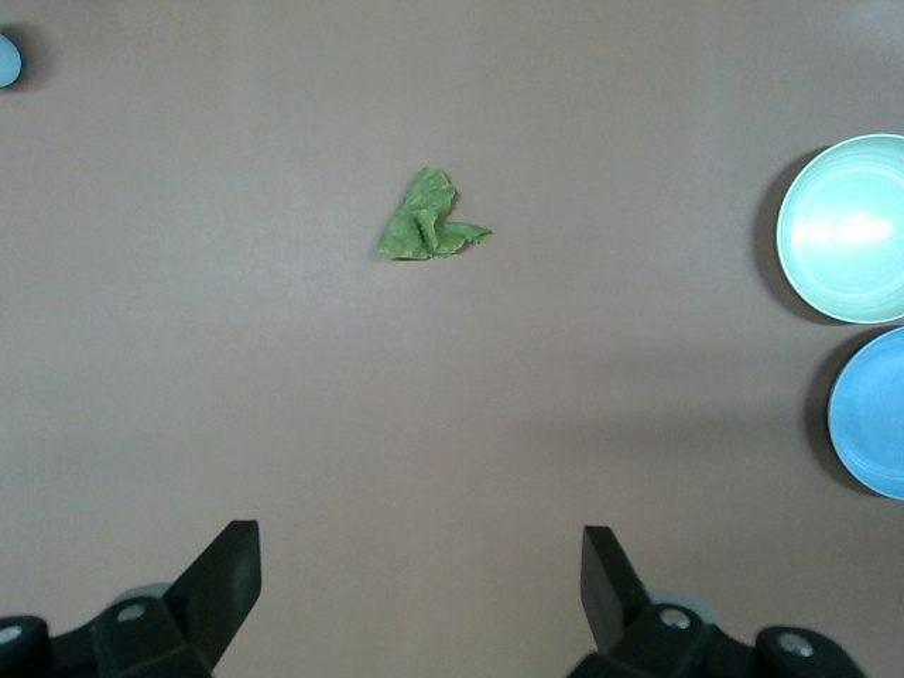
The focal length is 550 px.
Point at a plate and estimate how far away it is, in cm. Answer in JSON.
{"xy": [839, 233], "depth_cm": 58.5}
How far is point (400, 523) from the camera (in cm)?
65.5
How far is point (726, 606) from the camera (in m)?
0.64
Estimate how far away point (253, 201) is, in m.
0.63
